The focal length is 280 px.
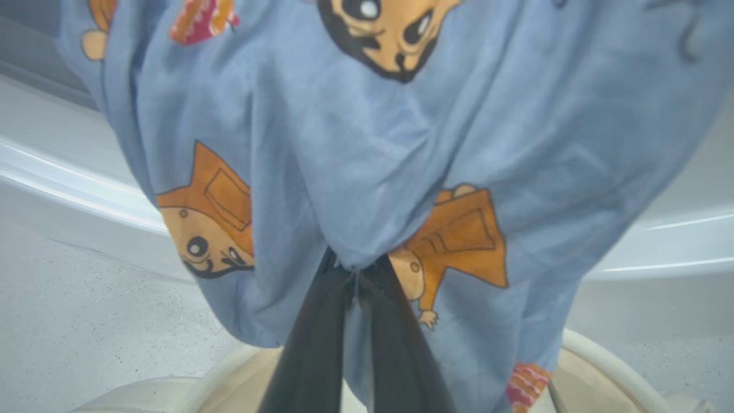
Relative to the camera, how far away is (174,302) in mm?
353

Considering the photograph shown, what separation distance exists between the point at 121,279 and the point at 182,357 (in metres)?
0.148

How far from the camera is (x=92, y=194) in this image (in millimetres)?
160

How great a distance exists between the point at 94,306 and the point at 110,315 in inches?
1.17

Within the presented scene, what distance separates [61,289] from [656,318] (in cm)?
83.6

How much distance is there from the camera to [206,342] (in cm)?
33.4

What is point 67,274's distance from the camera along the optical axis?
369mm

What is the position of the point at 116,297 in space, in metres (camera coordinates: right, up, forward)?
(-0.335, -0.131, 0.358)

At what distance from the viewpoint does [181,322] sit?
34.2cm

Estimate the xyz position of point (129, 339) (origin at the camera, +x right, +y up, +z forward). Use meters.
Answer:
(-0.297, -0.176, 0.334)

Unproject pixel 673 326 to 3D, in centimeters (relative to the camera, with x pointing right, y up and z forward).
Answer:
(43.4, -17.9, 36.5)

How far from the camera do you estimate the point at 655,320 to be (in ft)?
1.211

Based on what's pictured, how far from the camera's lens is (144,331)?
33.8cm

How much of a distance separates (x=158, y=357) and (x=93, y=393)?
0.083 m

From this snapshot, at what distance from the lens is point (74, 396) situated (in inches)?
11.83

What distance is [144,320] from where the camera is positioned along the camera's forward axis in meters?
0.344

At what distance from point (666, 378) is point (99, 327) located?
739mm

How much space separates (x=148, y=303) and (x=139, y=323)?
0.083ft
